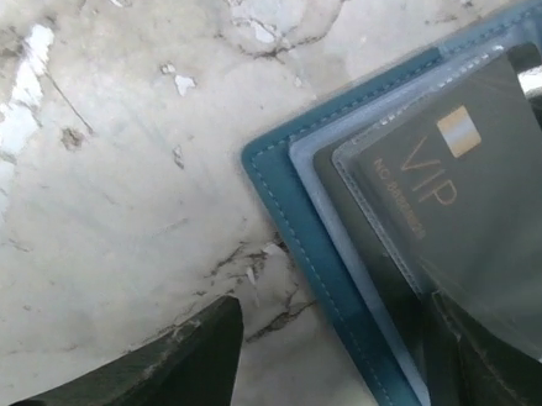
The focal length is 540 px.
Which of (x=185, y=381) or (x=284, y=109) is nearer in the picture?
(x=185, y=381)

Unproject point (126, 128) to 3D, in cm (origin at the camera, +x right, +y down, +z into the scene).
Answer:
(-3.5, -1.8, 14.2)

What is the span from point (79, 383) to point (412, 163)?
0.296ft

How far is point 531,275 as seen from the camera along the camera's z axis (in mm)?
142

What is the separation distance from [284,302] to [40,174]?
71 millimetres

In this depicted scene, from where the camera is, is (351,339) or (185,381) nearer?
(185,381)

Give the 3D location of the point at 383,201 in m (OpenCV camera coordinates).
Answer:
(0.030, 0.000, 0.138)

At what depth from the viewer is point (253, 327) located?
156mm

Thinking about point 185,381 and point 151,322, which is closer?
point 185,381

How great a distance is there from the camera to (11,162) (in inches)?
5.66

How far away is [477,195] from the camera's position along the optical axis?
0.14 meters

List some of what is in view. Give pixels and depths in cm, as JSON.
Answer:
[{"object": "dark grey credit card", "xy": [484, 221], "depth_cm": 13.8}]

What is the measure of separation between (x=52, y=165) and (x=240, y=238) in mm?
50

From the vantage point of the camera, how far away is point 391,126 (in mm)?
135

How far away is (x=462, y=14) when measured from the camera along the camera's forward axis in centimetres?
13.5

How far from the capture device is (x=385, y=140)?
13.5 cm

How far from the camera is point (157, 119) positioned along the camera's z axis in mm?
141

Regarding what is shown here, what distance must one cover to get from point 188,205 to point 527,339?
10.5 centimetres
